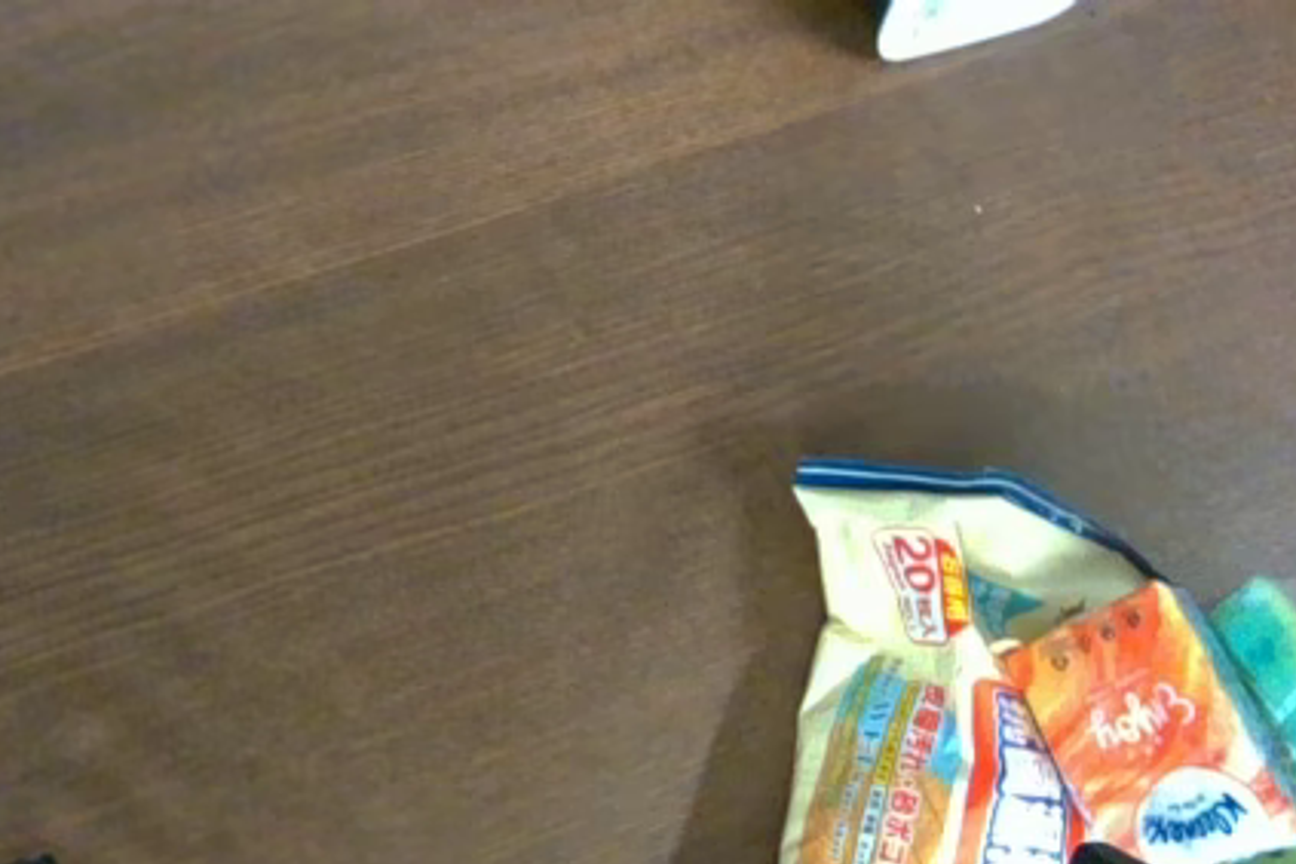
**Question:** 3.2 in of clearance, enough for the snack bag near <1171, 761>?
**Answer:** Yes.

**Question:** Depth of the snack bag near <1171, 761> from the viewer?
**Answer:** About 11.1 in.

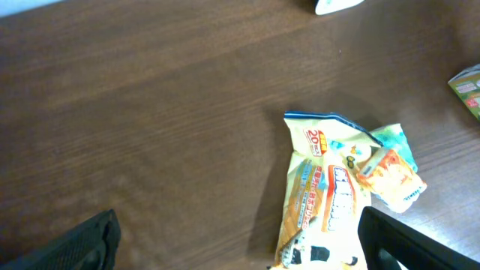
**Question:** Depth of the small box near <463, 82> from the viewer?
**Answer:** About 14.8 in.

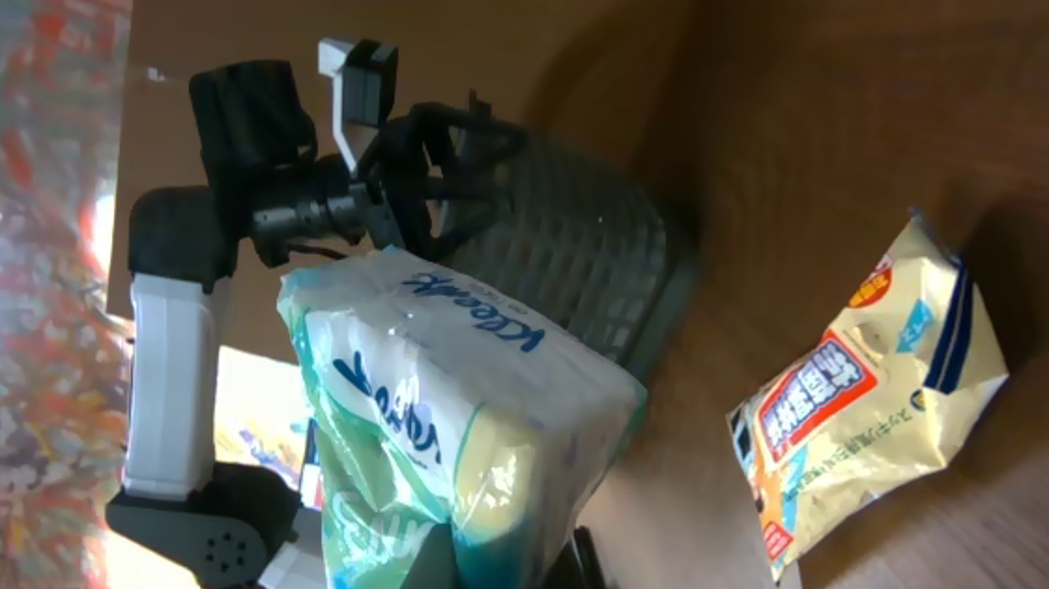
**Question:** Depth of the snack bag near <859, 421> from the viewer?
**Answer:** About 13.3 in.

